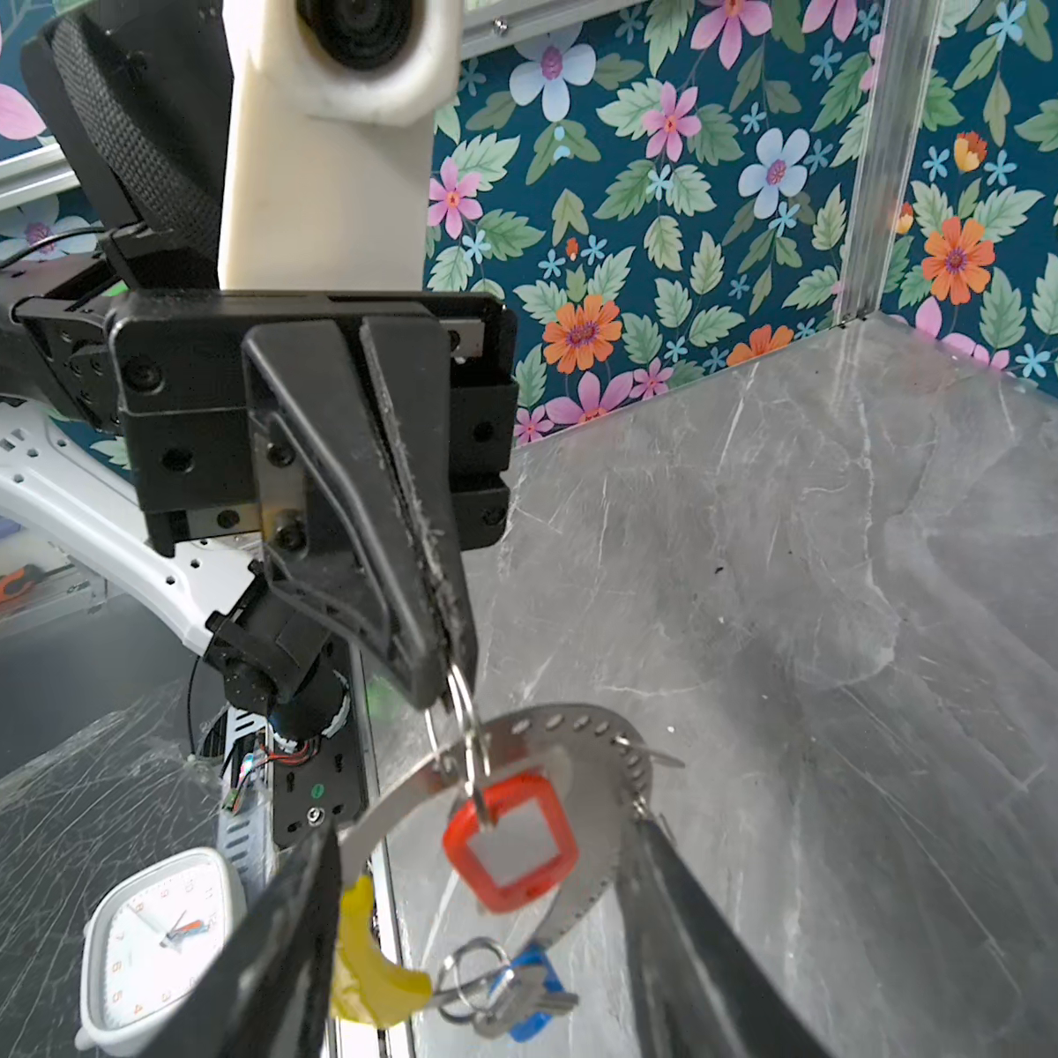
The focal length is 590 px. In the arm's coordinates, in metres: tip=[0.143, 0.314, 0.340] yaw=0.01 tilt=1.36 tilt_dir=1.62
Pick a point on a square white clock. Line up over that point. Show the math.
Square white clock: pixel (157, 944)
Where the gripper would land: below the picture
Error right in the picture ≈ -0.267 m
Error up in the picture ≈ 0.091 m
Picture right, in the arm's axes = (cos(yaw), sin(yaw)) = (cos(0.01), sin(0.01)) = (1.000, 0.010)
Picture up, in the arm's axes = (-sin(yaw), cos(yaw)) = (-0.010, 1.000)
Move = error right × picture right + error up × picture up = -0.267 × (1.000, 0.010) + 0.091 × (-0.010, 1.000) = (-0.268, 0.088) m
New position = tip + move = (0.143, 0.314) + (-0.268, 0.088) = (-0.125, 0.402) m
Distance to move = √((-0.268)² + 0.088²) = 0.282 m
Lined up before moving (within 0.02 m)? 0.282 ≥ 0.02, so no
